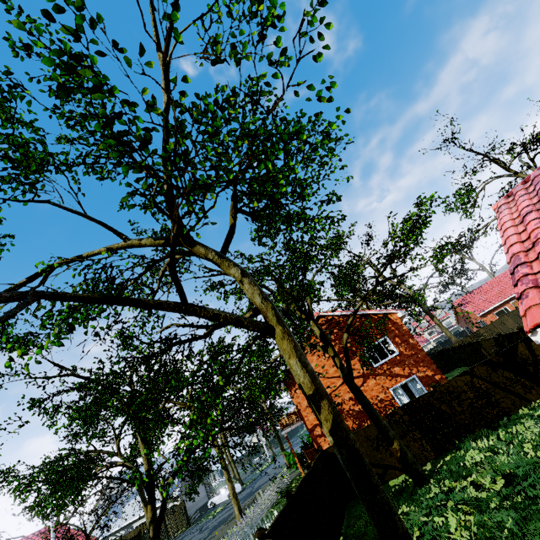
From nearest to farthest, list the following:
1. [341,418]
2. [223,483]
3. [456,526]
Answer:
[341,418] → [456,526] → [223,483]

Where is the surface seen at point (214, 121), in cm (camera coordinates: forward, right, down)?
(392, -80, -215)

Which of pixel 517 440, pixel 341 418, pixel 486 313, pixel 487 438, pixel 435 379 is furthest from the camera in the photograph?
pixel 486 313

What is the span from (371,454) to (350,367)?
4.63 m

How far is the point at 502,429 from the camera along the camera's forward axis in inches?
432

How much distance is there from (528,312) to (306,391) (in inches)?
180

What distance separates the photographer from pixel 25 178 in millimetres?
6355

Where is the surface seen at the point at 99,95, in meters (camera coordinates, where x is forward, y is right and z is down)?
(3.31, -2.10, -2.14)

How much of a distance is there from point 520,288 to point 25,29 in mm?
8885

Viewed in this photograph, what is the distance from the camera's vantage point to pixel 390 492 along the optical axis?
11.8 m

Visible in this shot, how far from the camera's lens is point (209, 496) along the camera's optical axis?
38.2 metres

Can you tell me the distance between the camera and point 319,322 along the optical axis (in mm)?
21688

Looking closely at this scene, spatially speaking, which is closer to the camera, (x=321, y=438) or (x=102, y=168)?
(x=102, y=168)

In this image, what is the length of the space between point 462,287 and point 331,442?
80.6 meters

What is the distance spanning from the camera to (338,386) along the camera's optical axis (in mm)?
19719

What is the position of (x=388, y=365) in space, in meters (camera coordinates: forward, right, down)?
(19.08, 8.38, 6.77)

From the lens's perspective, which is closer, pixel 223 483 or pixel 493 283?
pixel 493 283

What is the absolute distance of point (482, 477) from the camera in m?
8.91

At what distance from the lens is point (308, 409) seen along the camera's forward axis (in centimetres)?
1992

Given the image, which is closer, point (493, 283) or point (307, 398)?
point (307, 398)

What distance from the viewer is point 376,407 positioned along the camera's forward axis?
60.7 ft

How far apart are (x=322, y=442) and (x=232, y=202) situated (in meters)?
18.5

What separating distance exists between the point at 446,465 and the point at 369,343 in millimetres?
6262
